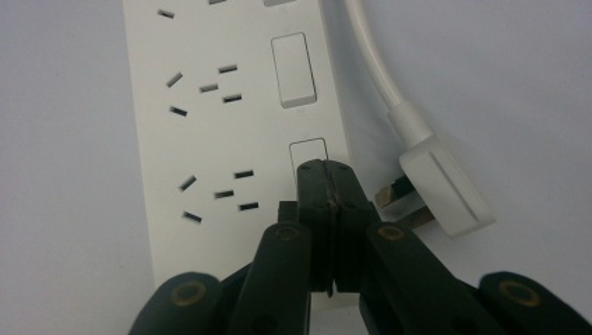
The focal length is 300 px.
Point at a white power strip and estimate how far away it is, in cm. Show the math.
Location: (238, 108)
Edge pixels: (140, 143), (341, 120)
Size in pixels = sqrt((341 - 140)**2 + (143 - 120)**2) = 202 px
Physical size ~ 8.4 cm
Distance = focal length * physical size / size in pixels = 300 * 8.4 / 202 = 12.5 cm
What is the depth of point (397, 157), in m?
0.14
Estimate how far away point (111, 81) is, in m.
0.16
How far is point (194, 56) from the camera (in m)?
0.13
